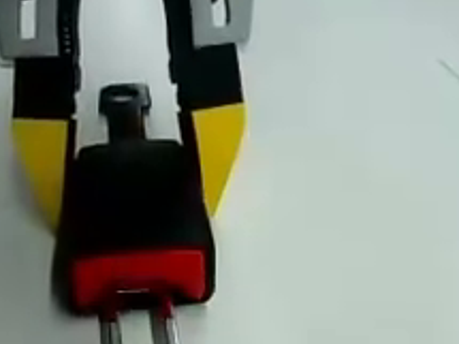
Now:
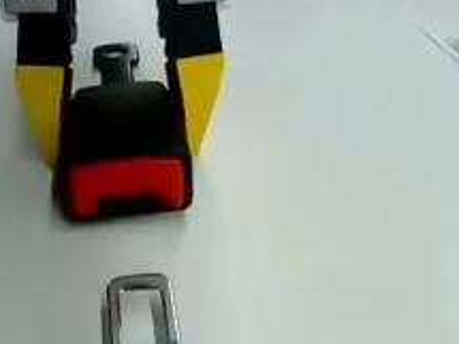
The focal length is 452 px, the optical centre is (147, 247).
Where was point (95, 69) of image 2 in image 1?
[101, 116]
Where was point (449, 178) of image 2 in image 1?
out of view
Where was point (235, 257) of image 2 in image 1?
out of view
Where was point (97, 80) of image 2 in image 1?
[103, 135]
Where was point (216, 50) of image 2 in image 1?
[236, 99]
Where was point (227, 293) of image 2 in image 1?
out of view
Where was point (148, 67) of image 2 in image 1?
[160, 117]
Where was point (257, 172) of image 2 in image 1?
[280, 240]
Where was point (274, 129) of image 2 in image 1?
[297, 187]
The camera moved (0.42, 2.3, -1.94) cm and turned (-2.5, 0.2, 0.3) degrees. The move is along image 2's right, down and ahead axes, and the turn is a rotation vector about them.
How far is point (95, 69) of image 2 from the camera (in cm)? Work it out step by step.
In image 1: (101, 116)
Lens distortion: too large to triangulate
Depth ~ 25.0 cm
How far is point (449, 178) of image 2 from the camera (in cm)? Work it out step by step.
In image 1: out of view, so can't triangulate
Depth ~ 19.8 cm
